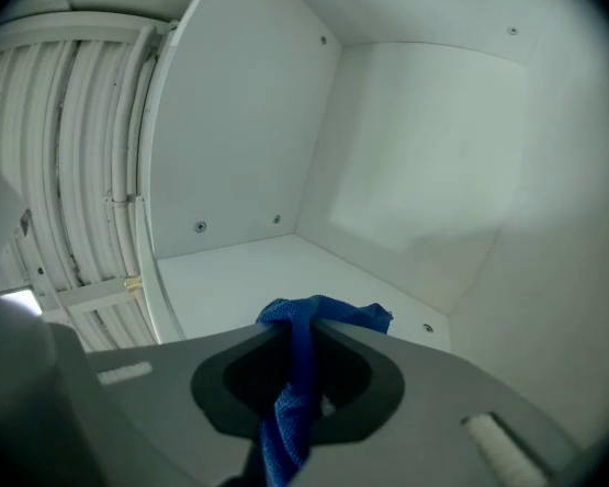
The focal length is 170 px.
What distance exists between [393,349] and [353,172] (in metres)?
0.239

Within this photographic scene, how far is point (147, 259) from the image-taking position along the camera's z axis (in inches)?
5.94

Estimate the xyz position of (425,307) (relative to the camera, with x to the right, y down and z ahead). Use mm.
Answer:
(167, 89, 194)

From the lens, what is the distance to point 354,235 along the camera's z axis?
25.6cm

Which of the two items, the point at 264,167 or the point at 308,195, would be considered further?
the point at 308,195

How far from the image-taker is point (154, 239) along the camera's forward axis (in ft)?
0.458

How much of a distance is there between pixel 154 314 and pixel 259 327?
110mm

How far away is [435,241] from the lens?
0.188 meters

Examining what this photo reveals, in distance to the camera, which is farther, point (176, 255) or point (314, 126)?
point (314, 126)

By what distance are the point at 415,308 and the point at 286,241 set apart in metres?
0.222

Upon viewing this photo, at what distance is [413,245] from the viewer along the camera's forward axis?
207 millimetres

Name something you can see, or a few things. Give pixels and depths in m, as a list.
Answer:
- white board [247, 276]: 0.188 m

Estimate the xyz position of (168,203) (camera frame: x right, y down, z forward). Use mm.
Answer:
(-139, -41, 138)

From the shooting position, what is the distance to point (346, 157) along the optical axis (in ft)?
0.789

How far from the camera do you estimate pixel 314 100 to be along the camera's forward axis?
20.8cm

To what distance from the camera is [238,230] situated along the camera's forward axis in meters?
0.224

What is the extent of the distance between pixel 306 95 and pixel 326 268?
0.848ft

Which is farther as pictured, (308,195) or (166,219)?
(308,195)
